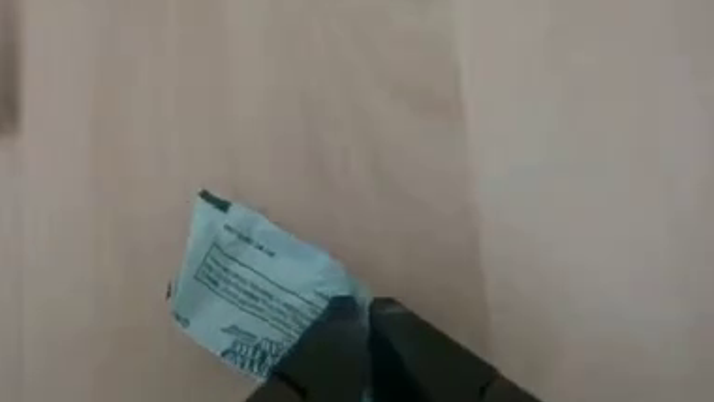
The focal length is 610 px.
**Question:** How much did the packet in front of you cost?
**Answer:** I can't tell its price from the photo.

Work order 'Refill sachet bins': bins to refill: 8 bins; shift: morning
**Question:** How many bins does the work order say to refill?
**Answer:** 8 bins

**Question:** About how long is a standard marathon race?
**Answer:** A standard marathon is about 42.2 kilometres, or 26.2 miles, long.

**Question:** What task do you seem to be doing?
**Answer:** Gripping a small paper packet

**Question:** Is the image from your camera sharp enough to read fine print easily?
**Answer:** No, the image is blurry and rather dim, so fine print is hard to read.

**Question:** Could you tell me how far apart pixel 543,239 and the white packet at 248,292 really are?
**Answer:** 57 mm.

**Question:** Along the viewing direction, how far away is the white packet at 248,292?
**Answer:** 116 mm.

